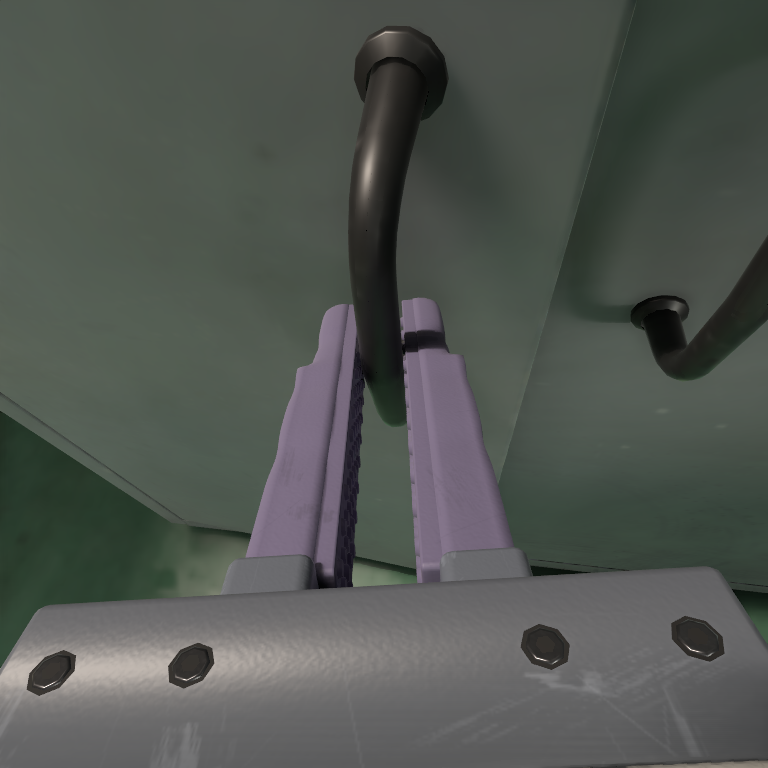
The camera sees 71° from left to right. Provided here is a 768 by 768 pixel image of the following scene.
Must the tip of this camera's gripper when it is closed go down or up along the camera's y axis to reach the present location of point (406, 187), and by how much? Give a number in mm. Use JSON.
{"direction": "up", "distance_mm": 35}

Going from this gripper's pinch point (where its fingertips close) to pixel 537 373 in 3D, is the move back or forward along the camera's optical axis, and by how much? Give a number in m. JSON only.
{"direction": "forward", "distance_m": 0.095}

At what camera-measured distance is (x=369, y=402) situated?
26.0 cm

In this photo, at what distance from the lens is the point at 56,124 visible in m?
0.152

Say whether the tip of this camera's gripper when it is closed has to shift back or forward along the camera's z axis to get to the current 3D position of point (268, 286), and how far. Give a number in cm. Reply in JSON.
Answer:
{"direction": "forward", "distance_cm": 2.9}

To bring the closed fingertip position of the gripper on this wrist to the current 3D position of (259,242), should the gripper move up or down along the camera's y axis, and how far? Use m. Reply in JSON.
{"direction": "up", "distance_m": 0.029}

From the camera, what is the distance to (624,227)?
17.8 centimetres

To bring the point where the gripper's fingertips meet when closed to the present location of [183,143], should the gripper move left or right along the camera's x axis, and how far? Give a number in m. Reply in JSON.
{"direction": "left", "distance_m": 0.055}

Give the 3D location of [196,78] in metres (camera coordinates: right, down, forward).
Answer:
(-0.045, -0.074, 0.129)

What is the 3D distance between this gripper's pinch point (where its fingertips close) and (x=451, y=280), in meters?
0.027

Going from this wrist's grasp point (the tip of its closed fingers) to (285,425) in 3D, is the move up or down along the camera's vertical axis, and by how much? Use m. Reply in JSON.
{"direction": "down", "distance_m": 0.027}

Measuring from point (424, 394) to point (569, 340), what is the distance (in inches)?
5.64

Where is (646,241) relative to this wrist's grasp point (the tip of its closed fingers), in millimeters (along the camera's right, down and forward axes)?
(90, -30, 15)

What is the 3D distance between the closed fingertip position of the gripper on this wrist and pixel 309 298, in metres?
0.042

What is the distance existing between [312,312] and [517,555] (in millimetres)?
146

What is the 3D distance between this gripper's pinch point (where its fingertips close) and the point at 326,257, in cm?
3.1

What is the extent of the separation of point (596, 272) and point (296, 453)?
0.479 feet

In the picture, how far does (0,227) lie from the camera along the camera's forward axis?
20.2cm

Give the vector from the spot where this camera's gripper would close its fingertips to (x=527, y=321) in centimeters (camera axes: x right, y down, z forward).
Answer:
(4.9, -0.3, 1.3)

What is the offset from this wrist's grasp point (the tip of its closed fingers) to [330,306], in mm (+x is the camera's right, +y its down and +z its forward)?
(-20, -11, 31)
